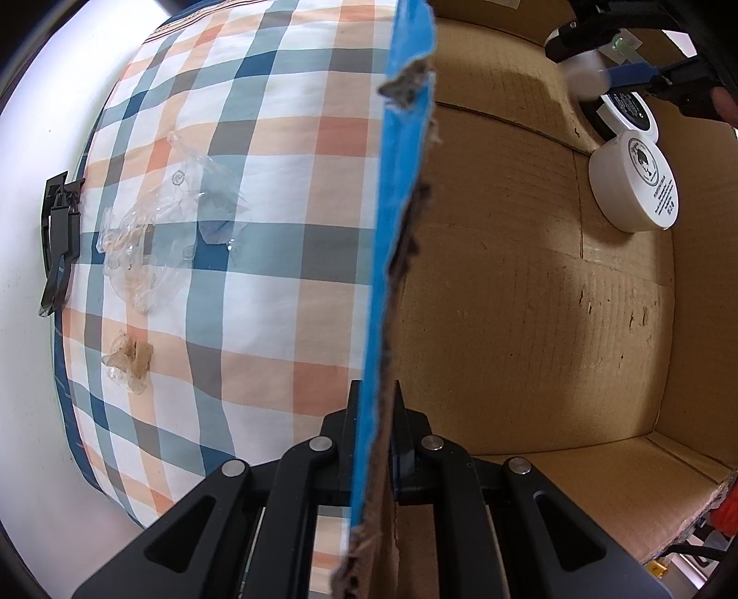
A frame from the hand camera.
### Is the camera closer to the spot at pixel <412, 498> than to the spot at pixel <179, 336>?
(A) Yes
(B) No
(A)

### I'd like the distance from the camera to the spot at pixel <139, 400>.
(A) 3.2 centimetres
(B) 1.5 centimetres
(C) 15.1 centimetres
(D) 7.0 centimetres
(C)

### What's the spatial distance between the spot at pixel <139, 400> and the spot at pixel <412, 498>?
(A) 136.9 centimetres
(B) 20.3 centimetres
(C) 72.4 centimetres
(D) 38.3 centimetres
(B)

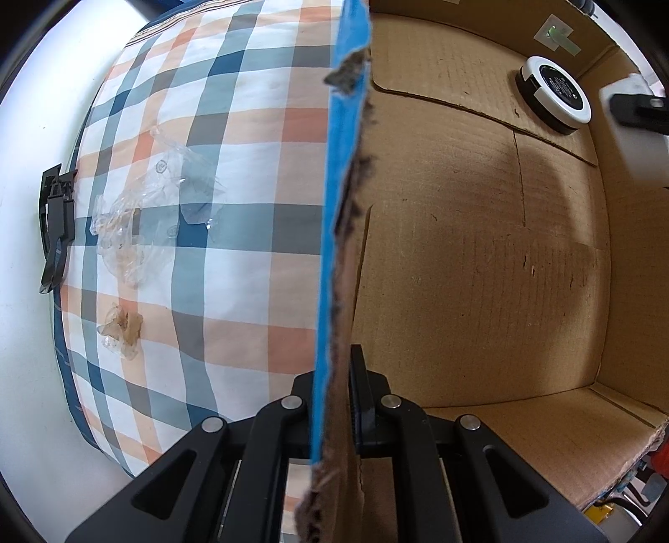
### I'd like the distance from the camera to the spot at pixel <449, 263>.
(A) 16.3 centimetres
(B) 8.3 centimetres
(A)

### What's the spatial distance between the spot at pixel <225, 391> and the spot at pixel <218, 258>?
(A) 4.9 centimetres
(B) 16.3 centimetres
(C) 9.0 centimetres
(C)

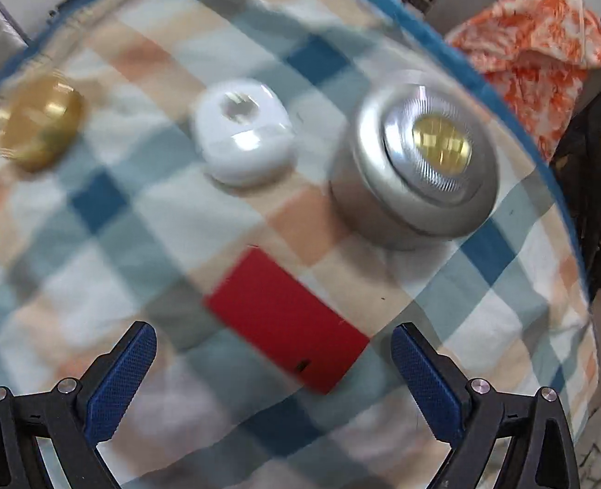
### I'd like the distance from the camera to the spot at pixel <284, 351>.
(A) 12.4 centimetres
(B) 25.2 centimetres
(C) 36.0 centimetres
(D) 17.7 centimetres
(A)

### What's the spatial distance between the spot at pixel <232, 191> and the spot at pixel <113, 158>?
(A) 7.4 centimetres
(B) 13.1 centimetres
(A)

